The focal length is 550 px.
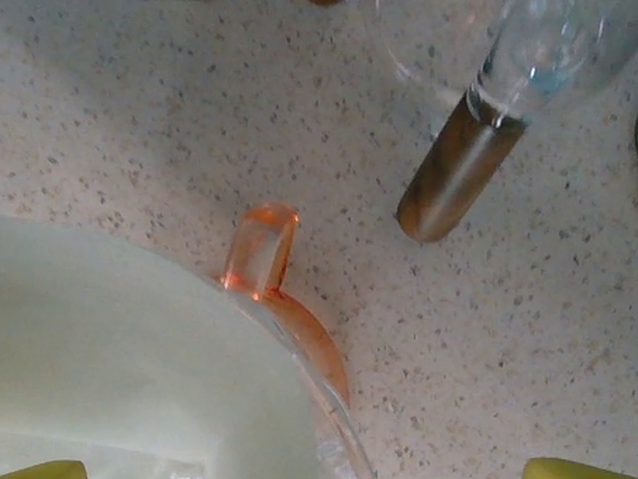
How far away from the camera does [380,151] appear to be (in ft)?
0.80

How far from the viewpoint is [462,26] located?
249mm

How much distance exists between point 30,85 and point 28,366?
0.20 metres

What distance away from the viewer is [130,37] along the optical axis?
250 mm

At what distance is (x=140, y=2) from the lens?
25.1 centimetres

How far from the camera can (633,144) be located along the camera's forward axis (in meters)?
0.24

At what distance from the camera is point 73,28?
0.25 metres

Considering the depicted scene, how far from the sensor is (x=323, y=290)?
9.39 inches

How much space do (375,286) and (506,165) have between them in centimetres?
7.7

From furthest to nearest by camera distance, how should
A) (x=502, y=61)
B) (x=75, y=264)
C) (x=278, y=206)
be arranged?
(x=278, y=206) > (x=502, y=61) > (x=75, y=264)

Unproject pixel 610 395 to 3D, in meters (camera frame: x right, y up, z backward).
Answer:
(0.124, -0.066, -0.233)

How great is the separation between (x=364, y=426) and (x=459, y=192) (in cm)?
11.2

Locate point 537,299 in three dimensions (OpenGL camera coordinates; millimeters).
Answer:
(93, -26, -238)

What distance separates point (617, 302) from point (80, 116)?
248 mm

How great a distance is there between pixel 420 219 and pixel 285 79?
0.10 m

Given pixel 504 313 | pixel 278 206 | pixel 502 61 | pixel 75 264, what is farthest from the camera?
pixel 504 313

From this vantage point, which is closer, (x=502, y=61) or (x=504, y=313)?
(x=502, y=61)

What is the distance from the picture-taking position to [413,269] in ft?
0.79

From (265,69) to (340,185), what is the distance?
0.200 ft

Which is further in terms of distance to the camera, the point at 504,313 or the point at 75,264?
the point at 504,313

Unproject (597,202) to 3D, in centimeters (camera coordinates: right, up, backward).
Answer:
(11.9, 1.6, -24.1)

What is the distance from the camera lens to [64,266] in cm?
7.7

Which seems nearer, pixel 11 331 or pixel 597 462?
pixel 11 331
